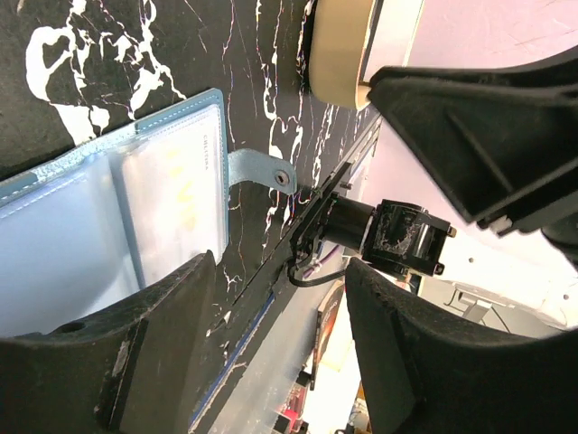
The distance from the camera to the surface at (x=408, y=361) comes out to 2.9 inches.
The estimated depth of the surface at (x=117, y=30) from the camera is 4.6 inches.
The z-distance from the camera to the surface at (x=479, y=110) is 6.1 inches.
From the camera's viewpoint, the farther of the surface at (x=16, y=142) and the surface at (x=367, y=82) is the surface at (x=367, y=82).
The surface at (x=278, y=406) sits 26.4 inches from the camera.
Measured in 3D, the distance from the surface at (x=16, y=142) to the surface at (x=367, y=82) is 12.9 inches.
